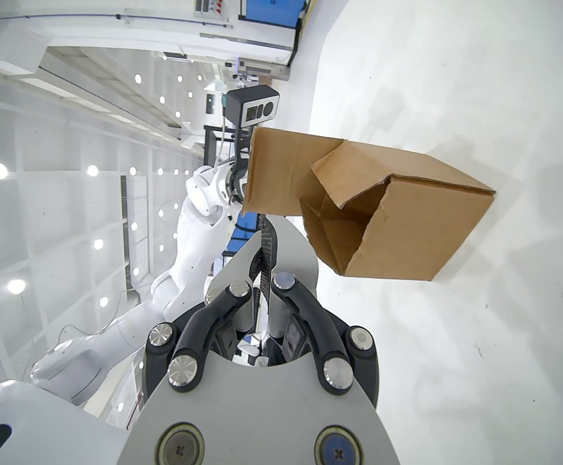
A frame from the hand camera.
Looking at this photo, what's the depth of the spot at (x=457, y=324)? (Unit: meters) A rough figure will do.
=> 0.14
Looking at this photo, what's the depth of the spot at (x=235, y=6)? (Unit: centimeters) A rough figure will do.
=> 304
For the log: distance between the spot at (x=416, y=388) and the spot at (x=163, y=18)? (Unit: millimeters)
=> 4851
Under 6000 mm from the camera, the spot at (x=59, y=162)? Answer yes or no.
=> yes
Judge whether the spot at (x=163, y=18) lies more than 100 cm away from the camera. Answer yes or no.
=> yes
